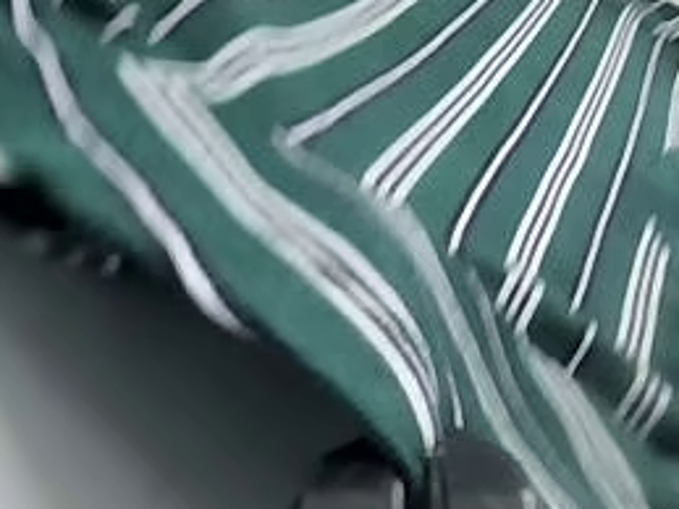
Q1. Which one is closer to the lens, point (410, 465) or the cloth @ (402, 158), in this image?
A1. point (410, 465)

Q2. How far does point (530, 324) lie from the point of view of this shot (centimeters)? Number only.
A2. 17.6

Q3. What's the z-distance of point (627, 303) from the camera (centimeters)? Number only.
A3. 20.1

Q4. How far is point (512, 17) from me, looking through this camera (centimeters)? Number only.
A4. 31.0

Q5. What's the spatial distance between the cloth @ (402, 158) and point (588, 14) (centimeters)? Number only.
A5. 20.1

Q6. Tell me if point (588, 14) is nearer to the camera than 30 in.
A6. Yes

